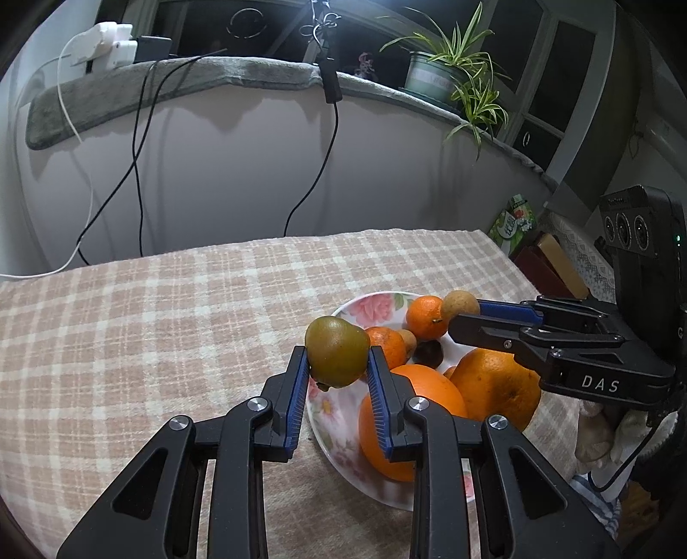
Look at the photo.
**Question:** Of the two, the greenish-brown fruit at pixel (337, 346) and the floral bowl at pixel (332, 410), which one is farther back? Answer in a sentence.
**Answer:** The farther one is the floral bowl.

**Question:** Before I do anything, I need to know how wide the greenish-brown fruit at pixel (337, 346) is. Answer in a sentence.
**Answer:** My estimate is 27 mm.

